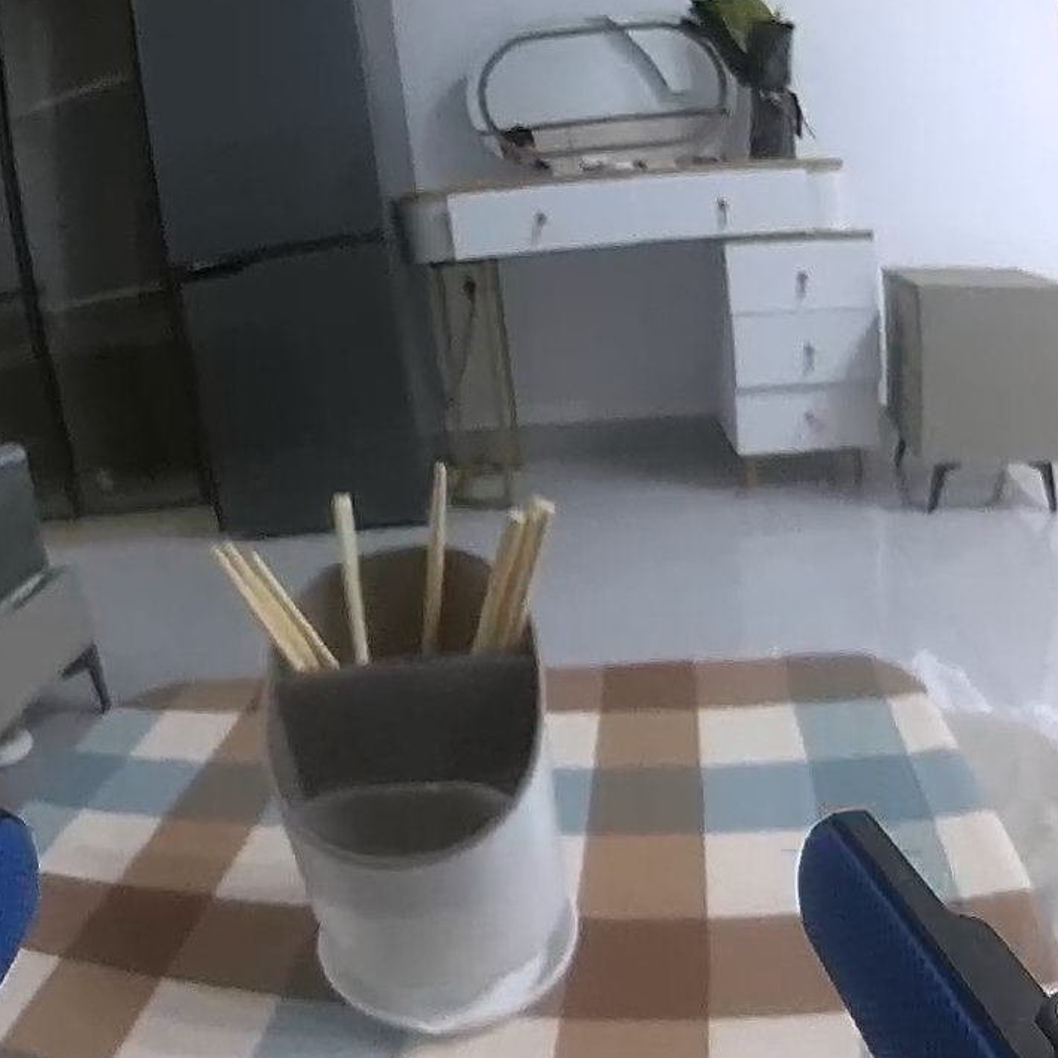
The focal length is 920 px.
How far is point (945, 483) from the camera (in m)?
1.86
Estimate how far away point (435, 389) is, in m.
2.22
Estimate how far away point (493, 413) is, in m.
2.38
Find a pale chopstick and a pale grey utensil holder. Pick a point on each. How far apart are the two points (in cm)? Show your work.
Pale chopstick: at (353, 607), depth ≈ 38.3 cm
Pale grey utensil holder: at (412, 775), depth ≈ 36.6 cm
Difference across the image ≈ 7.2 cm
Depth difference = 38.3 - 36.6 = 1.7 cm
Distance = √(difference across the image² + depth difference²) = √(7.2² + 1.7²) = 7.4 cm
